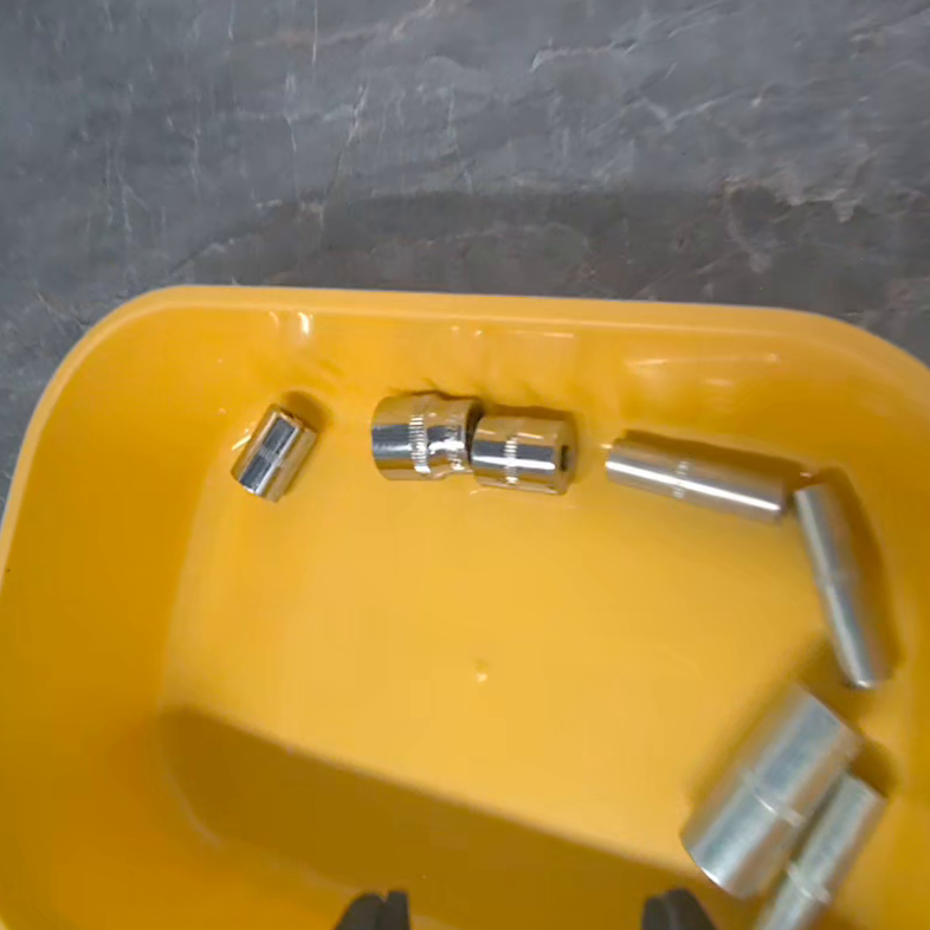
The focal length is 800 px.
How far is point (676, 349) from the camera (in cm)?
16.9
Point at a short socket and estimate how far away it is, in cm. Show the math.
Position in the image: (421, 425)
Edge pixels: (370, 436), (471, 436)
Size in the image = 471 − 370 = 101 px
True size ≈ 3.0 cm
Depth = focal length × true size ÷ size in the image = 800 × 3.0 ÷ 101 = 23.8 cm
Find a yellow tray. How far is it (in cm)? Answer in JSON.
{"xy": [430, 691], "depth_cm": 23.3}
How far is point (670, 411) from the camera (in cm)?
20.4
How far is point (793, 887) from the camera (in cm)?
18.1
